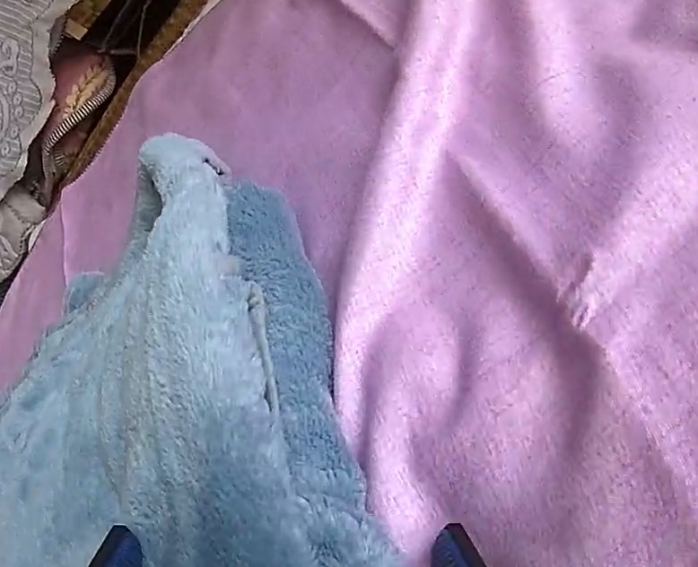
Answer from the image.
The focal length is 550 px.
the point at [336, 423]/the point at [522, 59] farther from lens	The point at [522, 59].
depth reading for the point at [423, 15]	18 centimetres.
deeper object, the point at [210, 103] vs the point at [403, 358]	The point at [210, 103].
lens-to-point at [346, 448] distance	12 centimetres.
viewer distance to the point at [383, 452]	12 centimetres.
measured distance the point at [346, 448] to the point at [210, 103]	22 centimetres.
